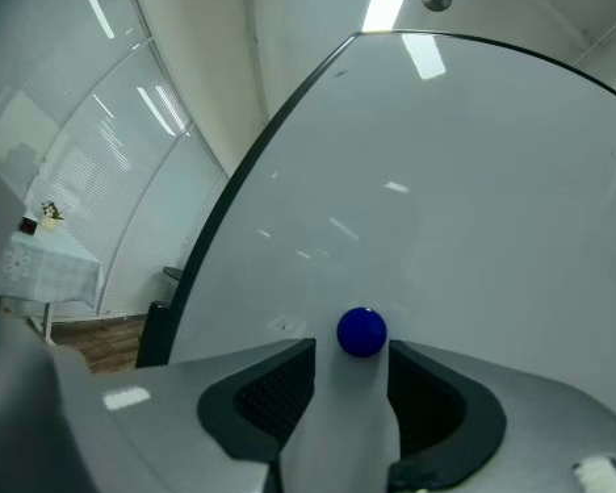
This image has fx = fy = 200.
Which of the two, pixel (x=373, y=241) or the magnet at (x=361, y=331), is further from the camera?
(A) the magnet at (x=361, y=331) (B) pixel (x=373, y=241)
B
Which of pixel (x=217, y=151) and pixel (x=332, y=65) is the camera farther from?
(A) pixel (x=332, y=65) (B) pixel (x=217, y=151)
B
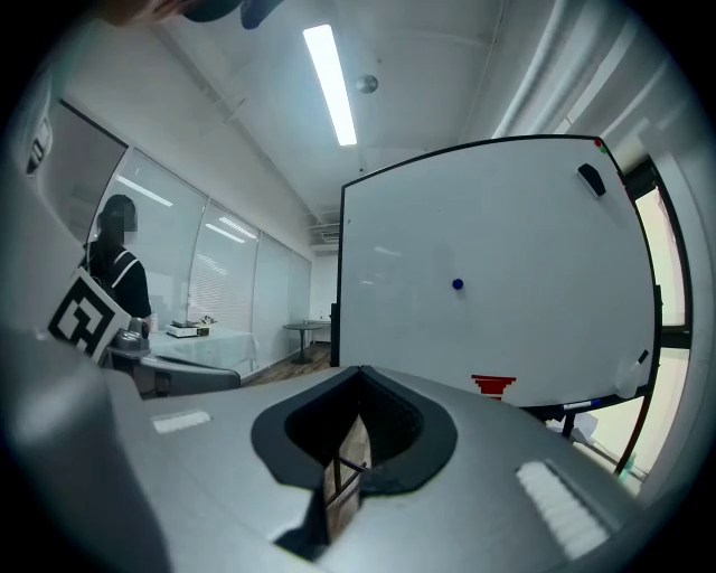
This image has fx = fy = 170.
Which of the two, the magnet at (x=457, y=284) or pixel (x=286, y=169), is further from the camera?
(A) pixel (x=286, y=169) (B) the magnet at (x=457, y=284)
A
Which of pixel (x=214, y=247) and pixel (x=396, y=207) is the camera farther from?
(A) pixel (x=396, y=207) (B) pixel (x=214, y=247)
B
